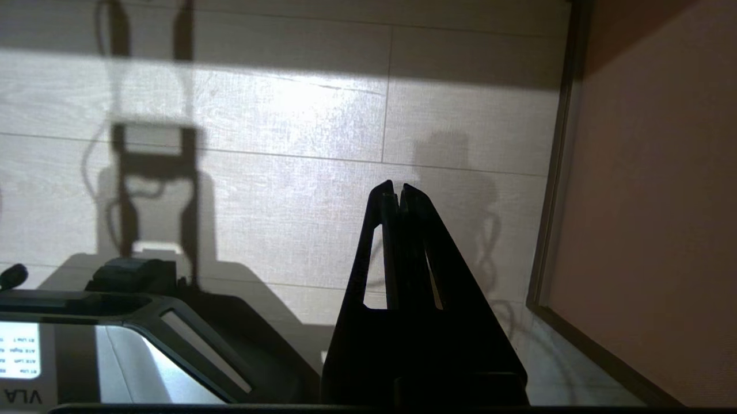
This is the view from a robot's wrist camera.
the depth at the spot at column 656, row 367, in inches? I'd say 13.2 inches.
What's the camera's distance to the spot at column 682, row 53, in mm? Somewhere near 340 millimetres.
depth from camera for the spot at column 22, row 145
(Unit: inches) The camera is 21.6 inches from the spot at column 22, row 145.
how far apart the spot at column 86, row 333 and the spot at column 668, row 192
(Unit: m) They're about 0.537 metres apart.
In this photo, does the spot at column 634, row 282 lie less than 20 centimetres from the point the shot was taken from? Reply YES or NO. NO
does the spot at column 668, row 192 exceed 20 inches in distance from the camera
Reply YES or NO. NO
